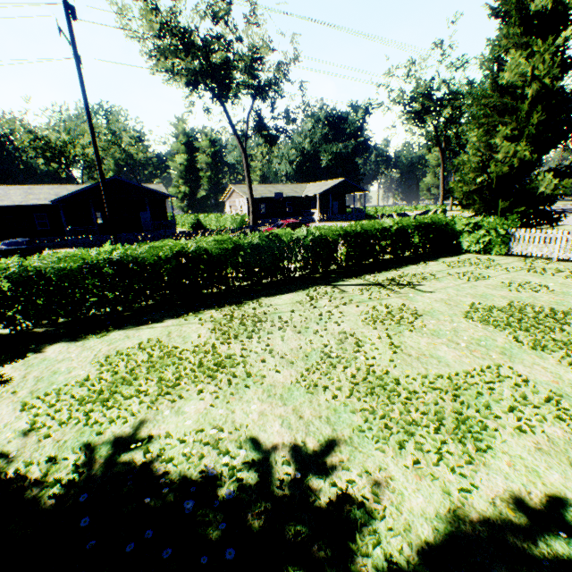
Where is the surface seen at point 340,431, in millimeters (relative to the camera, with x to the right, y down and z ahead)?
(750, 2013, 3965)

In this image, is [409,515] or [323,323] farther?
[323,323]

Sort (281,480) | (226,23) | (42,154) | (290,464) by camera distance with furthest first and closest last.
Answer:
1. (42,154)
2. (226,23)
3. (290,464)
4. (281,480)

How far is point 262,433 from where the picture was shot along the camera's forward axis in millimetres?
3992

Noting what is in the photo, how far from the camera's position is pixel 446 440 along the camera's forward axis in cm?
366

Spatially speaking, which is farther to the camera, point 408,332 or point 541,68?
point 541,68

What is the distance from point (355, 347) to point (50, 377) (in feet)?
20.3

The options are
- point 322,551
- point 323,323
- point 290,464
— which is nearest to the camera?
point 322,551

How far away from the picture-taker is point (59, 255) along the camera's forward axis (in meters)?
8.44

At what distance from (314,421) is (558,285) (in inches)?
410

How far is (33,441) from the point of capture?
13.4ft

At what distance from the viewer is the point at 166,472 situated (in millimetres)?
3447

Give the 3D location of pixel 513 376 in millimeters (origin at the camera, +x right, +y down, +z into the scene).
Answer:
(3930, 1567, 4941)

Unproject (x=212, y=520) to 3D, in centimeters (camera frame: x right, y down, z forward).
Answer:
(-75, 239, 291)

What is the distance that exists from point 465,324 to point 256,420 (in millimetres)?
5677

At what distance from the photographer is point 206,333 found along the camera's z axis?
727 centimetres

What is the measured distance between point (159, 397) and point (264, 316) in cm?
380

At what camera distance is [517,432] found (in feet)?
12.3

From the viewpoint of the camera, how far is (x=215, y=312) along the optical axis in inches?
346

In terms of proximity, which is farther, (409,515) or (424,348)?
(424,348)

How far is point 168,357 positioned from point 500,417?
5934 mm

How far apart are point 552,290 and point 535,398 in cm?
659

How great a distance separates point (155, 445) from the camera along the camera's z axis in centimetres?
389
